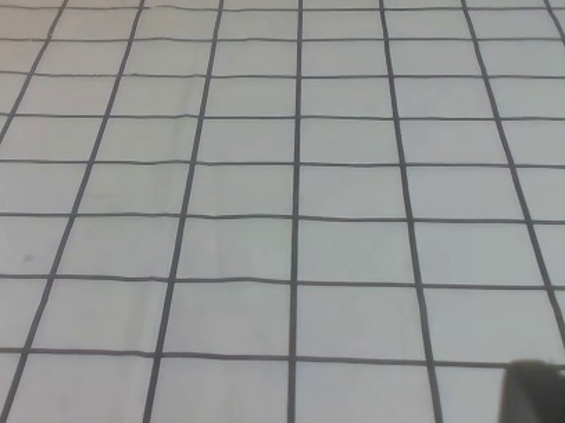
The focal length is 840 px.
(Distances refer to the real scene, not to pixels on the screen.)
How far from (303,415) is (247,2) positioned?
1.006 feet

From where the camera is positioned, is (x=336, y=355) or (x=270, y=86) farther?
(x=270, y=86)

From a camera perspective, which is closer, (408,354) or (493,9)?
(408,354)

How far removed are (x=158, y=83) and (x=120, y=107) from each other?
0.094 feet

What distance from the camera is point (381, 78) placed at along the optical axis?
44.1 cm

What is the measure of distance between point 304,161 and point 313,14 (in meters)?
0.145

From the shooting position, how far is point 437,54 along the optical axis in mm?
459

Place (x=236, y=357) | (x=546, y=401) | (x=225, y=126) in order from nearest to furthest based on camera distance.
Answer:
(x=546, y=401), (x=236, y=357), (x=225, y=126)

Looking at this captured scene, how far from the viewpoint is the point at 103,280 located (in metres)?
0.322

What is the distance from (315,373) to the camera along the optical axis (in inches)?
11.27

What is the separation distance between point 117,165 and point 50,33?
0.454 feet

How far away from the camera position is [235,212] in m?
0.354

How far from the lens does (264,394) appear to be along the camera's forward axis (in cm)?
27.9

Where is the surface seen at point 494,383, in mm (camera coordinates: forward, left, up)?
(284, -71, -58)

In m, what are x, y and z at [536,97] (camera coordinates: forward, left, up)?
(0.425, -0.124, 0.055)

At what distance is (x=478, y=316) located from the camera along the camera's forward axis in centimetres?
30.8

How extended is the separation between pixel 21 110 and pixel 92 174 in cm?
7.0

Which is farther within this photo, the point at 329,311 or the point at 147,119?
the point at 147,119

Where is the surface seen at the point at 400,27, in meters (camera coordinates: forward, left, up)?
(0.483, -0.066, 0.103)

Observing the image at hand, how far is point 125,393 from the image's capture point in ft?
0.915

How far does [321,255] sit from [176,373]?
0.263ft

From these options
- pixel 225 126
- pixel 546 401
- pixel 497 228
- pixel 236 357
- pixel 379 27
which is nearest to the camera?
pixel 546 401

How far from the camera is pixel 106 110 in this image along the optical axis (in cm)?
41.7
